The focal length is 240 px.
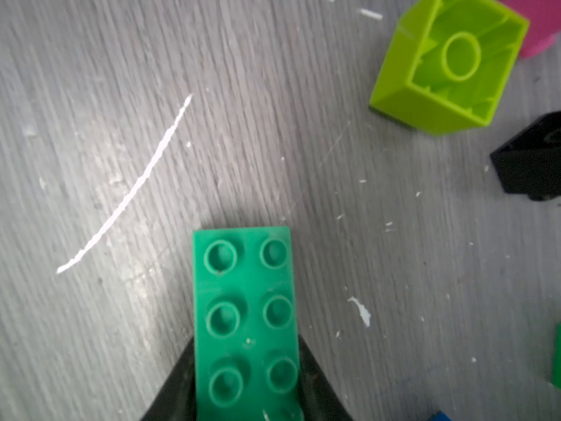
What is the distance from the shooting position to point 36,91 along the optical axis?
2.80 inches

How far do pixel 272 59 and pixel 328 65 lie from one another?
2.2 cm

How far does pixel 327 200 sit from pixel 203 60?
6.8cm

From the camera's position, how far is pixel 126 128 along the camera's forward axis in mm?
79

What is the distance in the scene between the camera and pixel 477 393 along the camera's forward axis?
12.7 centimetres

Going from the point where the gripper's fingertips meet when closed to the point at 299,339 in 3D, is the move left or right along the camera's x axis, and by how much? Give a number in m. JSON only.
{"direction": "right", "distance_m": 0.018}

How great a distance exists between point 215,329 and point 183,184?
0.049m

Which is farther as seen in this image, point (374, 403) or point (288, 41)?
point (374, 403)

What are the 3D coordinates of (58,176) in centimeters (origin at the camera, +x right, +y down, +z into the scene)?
(-8.0, -1.2, 7.5)

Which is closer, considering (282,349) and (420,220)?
(282,349)

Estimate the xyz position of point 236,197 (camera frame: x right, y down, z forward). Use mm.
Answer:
(-18, -5, 91)

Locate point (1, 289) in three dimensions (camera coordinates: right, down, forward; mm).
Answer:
(-103, 27, 74)

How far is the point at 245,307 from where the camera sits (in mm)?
68

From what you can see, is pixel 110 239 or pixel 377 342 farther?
pixel 377 342

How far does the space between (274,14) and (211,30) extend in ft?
0.077

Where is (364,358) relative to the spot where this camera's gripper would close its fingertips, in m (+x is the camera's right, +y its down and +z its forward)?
(0.048, 0.010, 0.017)

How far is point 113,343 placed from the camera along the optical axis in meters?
0.085

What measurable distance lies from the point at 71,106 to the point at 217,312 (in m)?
0.083

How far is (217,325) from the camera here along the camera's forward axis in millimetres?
66

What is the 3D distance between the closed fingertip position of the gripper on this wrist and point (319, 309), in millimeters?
31

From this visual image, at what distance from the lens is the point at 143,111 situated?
8.0 cm

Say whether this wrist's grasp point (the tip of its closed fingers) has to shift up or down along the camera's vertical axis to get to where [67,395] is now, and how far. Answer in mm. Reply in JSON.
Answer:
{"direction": "down", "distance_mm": 18}

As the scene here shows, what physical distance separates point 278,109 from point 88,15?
71mm

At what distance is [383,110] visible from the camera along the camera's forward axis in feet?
0.314

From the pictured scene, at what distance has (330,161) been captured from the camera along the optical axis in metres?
0.098
